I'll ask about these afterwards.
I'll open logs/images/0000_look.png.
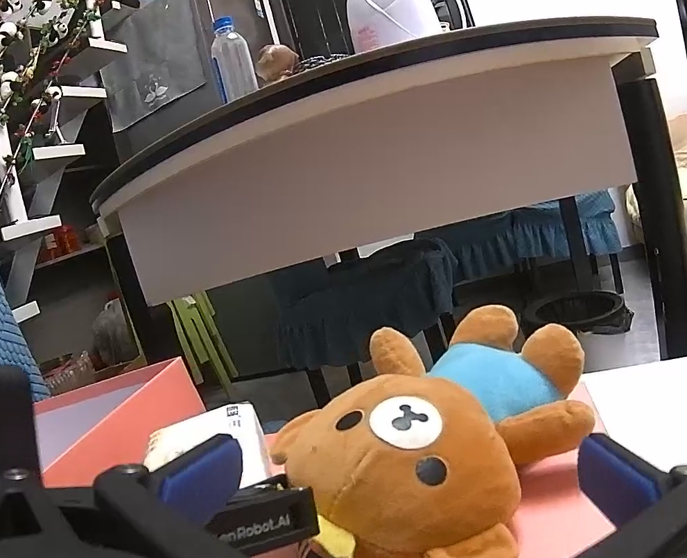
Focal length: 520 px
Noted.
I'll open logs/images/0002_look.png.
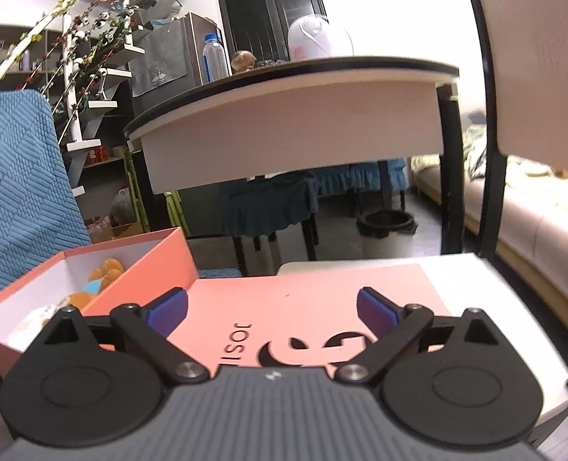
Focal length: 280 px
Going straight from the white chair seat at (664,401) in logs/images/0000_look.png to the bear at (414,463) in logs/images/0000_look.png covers 269 mm.
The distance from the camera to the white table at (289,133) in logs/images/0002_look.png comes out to 513 mm.
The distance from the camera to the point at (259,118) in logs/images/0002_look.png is 507 mm.
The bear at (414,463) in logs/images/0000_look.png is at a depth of 216 mm.
